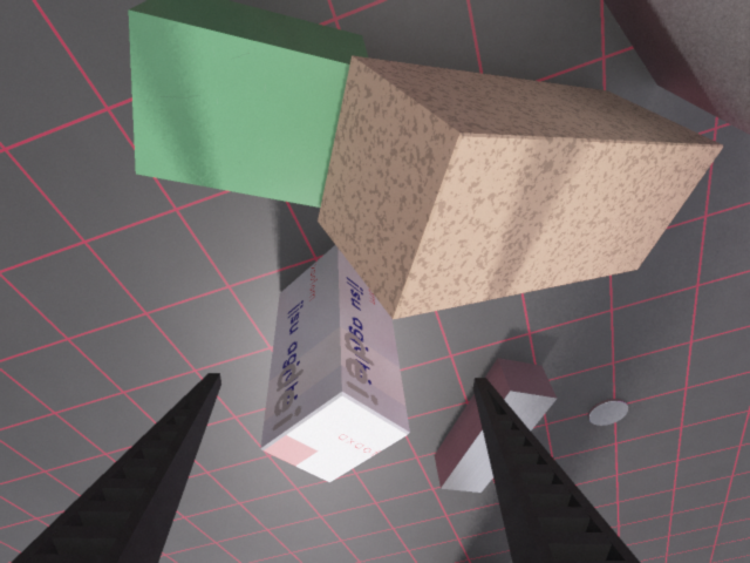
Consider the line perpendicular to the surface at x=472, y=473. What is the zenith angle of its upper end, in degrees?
0 deg

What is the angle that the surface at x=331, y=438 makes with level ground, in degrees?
0 deg

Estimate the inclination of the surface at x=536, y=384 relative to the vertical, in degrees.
0 deg

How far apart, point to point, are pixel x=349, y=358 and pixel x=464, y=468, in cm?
16.1 centimetres

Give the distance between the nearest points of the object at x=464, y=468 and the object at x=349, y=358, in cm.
8.2 centimetres

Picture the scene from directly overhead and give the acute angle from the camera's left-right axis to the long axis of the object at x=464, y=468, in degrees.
72 deg

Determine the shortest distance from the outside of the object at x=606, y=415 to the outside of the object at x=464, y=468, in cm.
5.0 centimetres

